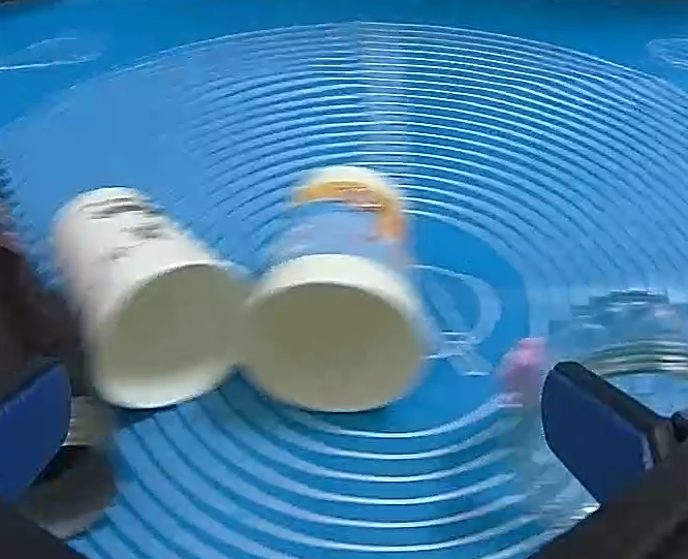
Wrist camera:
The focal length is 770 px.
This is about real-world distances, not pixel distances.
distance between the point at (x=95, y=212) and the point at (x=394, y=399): 15 cm.
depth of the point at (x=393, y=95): 48 cm.
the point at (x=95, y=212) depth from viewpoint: 31 cm.
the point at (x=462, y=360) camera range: 33 cm.
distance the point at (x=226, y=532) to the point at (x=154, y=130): 27 cm.
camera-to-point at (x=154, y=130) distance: 45 cm.
